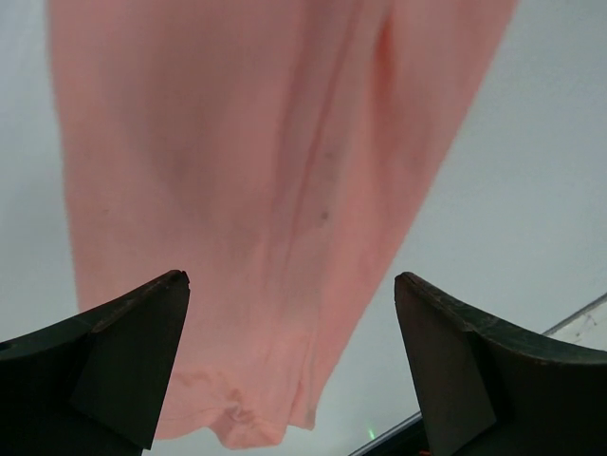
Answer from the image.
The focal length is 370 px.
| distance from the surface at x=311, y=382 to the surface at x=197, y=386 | 3.5 inches |
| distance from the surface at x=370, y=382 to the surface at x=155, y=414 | 10.2 inches |
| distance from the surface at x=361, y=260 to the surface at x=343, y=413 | 8.2 inches |
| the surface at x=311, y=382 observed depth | 11.8 inches |
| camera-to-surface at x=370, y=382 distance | 13.3 inches |
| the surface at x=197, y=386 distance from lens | 10.6 inches |
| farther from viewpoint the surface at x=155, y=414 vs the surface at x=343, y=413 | the surface at x=343, y=413 |
